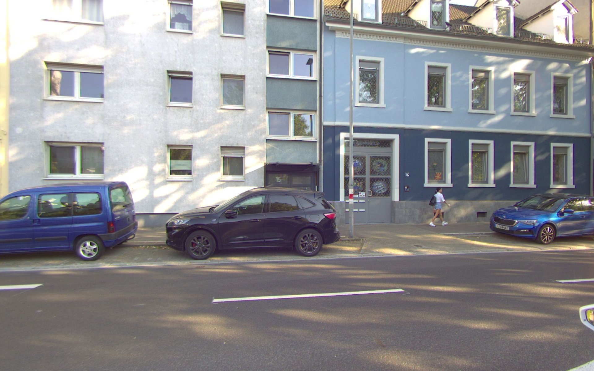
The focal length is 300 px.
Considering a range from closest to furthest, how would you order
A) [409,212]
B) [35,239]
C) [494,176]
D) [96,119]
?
[35,239] < [96,119] < [409,212] < [494,176]

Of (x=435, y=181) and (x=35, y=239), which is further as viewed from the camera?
(x=435, y=181)

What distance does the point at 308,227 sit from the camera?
25.5ft

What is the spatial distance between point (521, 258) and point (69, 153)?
48.9 ft

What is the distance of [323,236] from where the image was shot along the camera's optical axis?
782cm

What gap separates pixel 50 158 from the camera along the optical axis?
36.8ft

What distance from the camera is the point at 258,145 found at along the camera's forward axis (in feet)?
40.4

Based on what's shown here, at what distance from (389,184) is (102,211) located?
10.8 metres

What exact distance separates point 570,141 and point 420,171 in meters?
8.40

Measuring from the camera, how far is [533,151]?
14859mm

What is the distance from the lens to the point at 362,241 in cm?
924

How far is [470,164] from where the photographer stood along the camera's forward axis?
1499cm

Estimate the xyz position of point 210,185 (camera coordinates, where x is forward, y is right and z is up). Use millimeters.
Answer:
(11987, -3500, 95)

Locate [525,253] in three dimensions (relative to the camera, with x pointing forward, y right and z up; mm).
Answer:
(7978, 5914, -1644)

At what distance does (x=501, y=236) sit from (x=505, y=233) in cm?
75

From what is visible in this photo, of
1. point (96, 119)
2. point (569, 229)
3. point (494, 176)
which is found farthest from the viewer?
point (494, 176)

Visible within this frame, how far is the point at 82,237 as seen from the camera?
7.15 m

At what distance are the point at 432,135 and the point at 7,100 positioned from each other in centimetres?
1661

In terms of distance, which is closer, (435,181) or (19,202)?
(19,202)

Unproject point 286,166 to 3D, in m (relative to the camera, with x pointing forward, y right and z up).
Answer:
(12.62, -0.54, 0.84)

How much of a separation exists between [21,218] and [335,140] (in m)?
10.2

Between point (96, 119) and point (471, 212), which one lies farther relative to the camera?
point (471, 212)

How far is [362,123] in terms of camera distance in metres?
13.1
